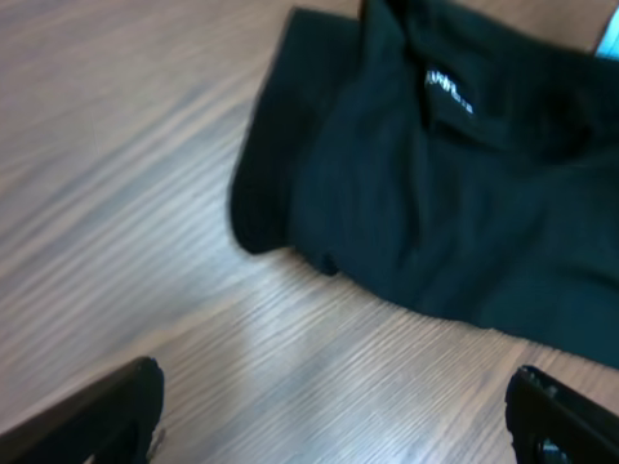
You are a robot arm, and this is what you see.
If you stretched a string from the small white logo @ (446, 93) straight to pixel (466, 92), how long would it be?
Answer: 2.5 cm
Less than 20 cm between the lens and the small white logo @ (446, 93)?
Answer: no
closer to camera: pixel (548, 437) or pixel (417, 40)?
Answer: pixel (548, 437)
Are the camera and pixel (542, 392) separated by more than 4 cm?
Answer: yes
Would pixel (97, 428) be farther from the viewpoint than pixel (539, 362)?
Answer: no
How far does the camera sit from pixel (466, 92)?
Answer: 32.9 cm
